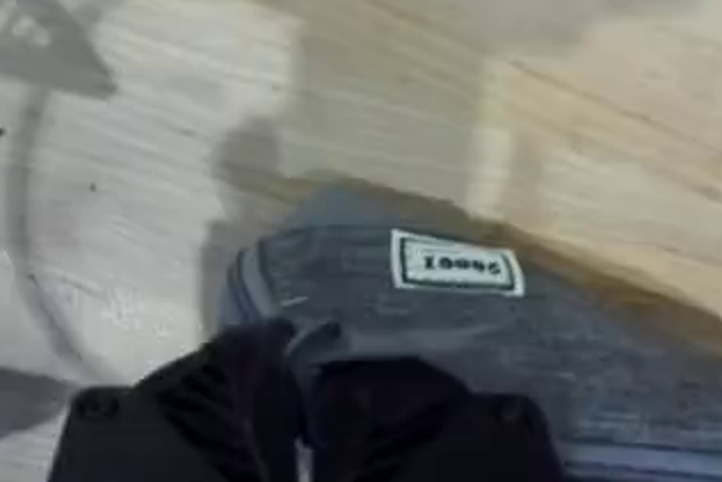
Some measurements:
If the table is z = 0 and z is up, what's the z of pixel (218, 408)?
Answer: Its height is 14.8 centimeters.
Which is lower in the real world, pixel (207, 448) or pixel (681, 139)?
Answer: Pixel (681, 139) is lower.
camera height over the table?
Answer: It's 27.1 centimeters up.
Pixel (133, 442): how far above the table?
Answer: It's 16.0 centimeters up.
